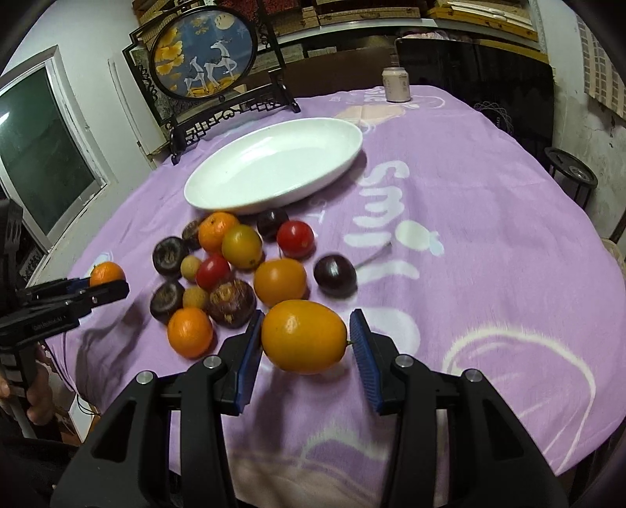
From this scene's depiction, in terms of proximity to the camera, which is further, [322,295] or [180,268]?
[180,268]

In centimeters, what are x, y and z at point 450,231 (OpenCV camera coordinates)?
(11.8, -2.0, 17.6)

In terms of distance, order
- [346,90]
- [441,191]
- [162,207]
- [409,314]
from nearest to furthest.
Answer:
[409,314], [441,191], [162,207], [346,90]

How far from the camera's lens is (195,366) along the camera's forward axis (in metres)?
0.069

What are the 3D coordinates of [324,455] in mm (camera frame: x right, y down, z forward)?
(8, 102, 91)

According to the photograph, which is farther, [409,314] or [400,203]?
[400,203]

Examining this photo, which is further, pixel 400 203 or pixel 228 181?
pixel 228 181

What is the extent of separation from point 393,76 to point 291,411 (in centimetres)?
62.5

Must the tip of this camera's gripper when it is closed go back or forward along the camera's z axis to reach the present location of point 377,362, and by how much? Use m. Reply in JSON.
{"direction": "back", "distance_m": 0.054}

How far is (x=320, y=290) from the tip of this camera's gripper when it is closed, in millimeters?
48

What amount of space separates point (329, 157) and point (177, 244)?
0.716ft

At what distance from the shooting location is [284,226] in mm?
195

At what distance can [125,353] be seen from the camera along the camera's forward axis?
16.6 cm

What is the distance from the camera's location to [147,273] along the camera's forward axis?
0.794 ft

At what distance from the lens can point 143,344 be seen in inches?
6.78

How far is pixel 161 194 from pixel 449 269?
0.495m

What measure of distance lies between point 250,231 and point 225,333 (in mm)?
87

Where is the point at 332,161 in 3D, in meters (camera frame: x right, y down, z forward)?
(0.029, -0.120, 0.292)

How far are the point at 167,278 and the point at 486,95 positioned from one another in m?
2.625

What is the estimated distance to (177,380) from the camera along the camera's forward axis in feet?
0.220

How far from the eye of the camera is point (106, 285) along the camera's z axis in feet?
0.481

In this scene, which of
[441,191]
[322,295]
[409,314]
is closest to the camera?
[409,314]

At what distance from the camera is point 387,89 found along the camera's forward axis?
46.0cm

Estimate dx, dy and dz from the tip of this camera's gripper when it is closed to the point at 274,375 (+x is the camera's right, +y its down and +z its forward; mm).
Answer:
(-23, 38, 5)

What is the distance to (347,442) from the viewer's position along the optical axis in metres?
0.094

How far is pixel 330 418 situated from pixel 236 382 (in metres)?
0.070

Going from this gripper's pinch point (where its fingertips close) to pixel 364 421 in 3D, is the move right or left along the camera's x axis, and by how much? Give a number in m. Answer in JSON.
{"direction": "right", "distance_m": 0.027}
